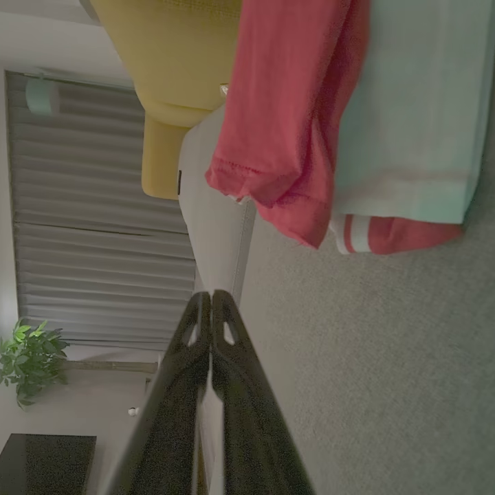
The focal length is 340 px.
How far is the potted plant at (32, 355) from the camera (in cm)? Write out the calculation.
True size ~ 74.4 cm
Endpoints: (30, 404), (34, 329)
Size in pixels = sqrt((34 - 30)**2 + (404 - 329)**2) = 75 px
Depth = focal length * true size / size in pixels = 340 * 74.4 / 75 = 337.3 cm
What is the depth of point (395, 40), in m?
0.132
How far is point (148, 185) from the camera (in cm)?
293.5
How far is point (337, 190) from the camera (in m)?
0.156
